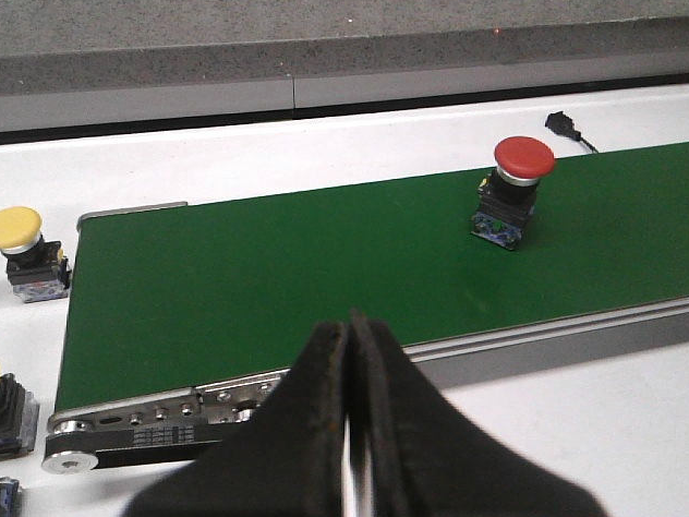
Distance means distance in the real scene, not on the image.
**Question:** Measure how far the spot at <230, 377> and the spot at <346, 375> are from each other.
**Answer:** 0.227 m

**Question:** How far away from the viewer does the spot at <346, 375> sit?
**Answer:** 0.108 m

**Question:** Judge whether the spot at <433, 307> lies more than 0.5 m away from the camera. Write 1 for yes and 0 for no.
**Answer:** 0

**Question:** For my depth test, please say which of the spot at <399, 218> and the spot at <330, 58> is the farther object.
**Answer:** The spot at <330, 58>

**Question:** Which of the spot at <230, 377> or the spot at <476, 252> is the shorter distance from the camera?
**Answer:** The spot at <230, 377>

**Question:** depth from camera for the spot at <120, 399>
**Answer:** 0.310 m

